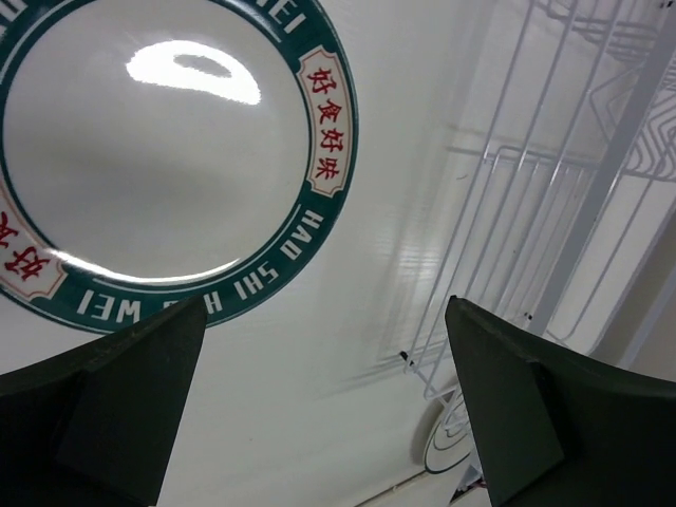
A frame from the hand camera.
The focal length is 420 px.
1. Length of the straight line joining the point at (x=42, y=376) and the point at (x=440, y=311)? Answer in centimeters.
approx. 35.0 centimeters
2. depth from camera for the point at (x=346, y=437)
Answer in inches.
approx. 15.6 inches
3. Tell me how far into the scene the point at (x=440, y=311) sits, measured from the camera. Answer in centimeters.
approx. 39.2 centimeters
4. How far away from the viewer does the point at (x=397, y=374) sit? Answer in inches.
approx. 15.8 inches
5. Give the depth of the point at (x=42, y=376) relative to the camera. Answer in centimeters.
approx. 7.6 centimeters
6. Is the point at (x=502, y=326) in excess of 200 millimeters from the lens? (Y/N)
N
